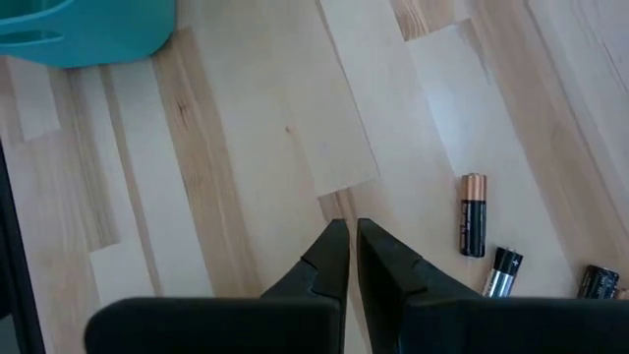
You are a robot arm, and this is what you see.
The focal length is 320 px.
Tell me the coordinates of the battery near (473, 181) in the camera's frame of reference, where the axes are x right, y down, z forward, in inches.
(3.7, 0.0, 7.5)
